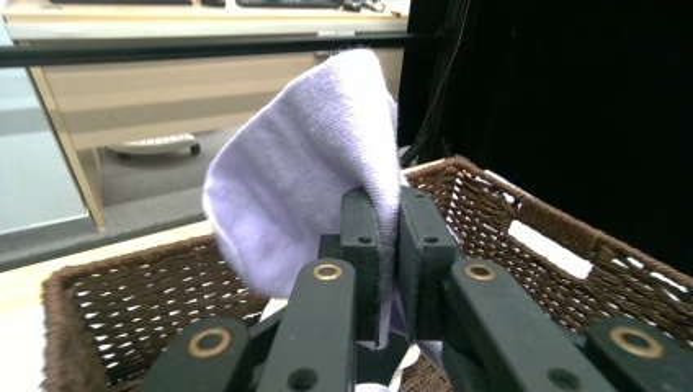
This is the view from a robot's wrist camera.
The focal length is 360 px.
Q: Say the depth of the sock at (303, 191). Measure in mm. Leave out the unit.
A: 136
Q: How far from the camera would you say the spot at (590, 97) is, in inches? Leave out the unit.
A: 46.9
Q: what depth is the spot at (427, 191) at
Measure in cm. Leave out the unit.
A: 39.8
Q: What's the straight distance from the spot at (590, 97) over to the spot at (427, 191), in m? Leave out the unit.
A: 1.136
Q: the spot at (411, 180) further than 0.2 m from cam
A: yes
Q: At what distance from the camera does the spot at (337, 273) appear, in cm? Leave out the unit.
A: 7.0
